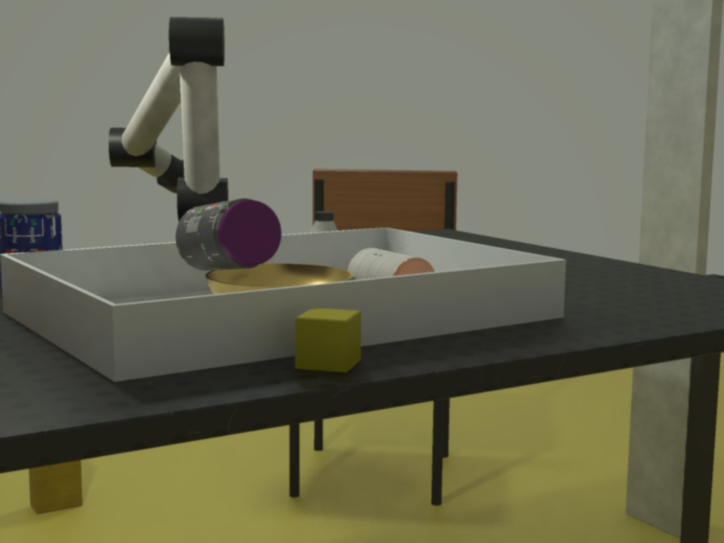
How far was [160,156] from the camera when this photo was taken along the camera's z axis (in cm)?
196.3

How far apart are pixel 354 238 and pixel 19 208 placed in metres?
0.508

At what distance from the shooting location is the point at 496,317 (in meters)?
1.272

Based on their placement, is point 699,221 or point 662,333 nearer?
point 662,333

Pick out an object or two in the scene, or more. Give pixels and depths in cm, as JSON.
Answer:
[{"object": "jar", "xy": [228, 235], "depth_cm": 122.8}]

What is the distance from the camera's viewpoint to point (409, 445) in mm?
3201

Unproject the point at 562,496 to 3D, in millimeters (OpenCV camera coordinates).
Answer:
(541, 606, 2792)

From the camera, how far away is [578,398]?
3.732 meters

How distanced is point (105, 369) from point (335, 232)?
626 millimetres

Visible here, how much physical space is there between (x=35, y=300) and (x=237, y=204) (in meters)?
0.261

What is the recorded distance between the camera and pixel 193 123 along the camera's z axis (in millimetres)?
1638

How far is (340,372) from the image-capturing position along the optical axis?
3.437ft

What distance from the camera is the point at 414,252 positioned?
5.201ft

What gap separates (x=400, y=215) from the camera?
9.867 feet

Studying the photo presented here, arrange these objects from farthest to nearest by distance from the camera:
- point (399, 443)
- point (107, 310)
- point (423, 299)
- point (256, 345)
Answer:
point (399, 443) → point (423, 299) → point (256, 345) → point (107, 310)

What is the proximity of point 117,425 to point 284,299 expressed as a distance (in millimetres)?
271

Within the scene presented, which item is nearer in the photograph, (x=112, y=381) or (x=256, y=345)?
(x=112, y=381)

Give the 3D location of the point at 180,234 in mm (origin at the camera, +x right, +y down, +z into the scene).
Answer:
(-232, -47, 1329)
